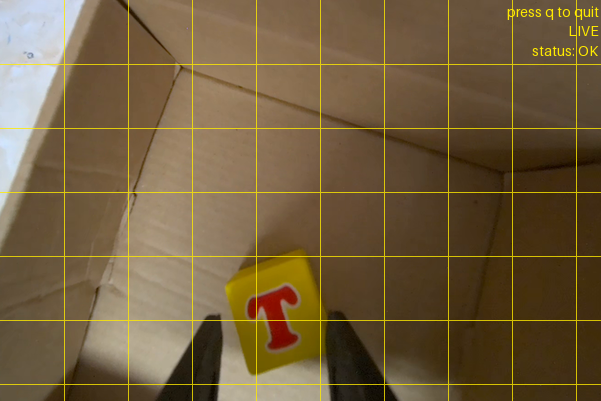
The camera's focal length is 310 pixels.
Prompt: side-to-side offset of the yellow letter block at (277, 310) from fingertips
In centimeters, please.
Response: Right by 0.3 cm.

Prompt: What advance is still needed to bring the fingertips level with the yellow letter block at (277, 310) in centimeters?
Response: 0.8 cm.

